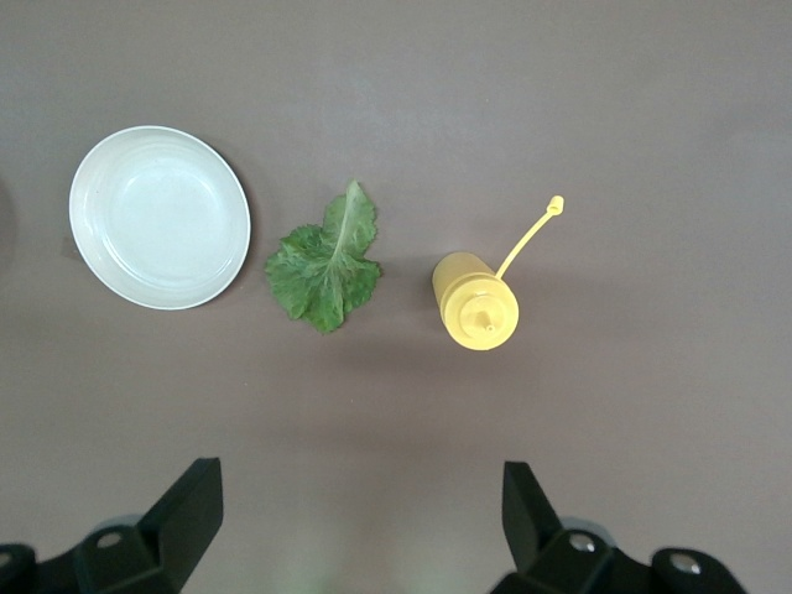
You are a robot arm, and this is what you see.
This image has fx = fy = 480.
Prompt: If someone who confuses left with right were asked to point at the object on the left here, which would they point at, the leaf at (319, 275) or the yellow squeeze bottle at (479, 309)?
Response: The yellow squeeze bottle.

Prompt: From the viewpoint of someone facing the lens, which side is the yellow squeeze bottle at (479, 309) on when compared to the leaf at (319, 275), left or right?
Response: Left.

